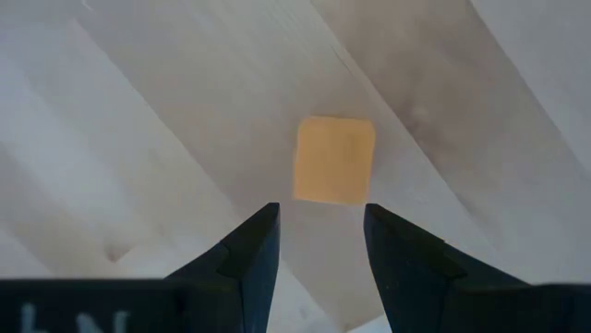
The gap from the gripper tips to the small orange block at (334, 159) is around 0.9 in.
